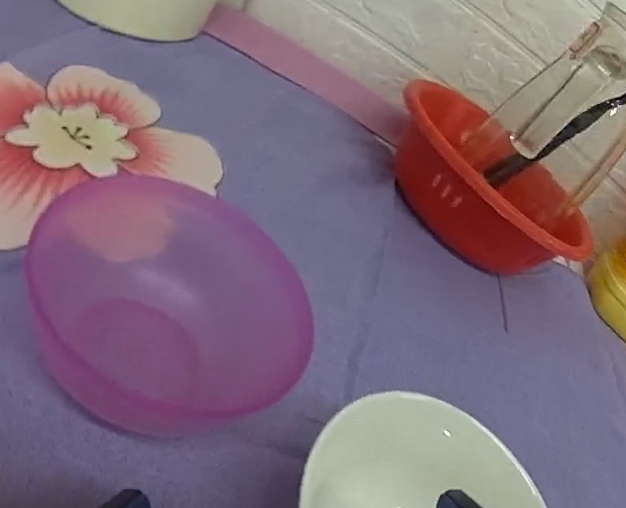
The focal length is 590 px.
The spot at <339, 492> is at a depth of 0.185 m.
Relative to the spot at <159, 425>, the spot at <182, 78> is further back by 0.209 m.
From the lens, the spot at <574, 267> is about 0.538 m away.
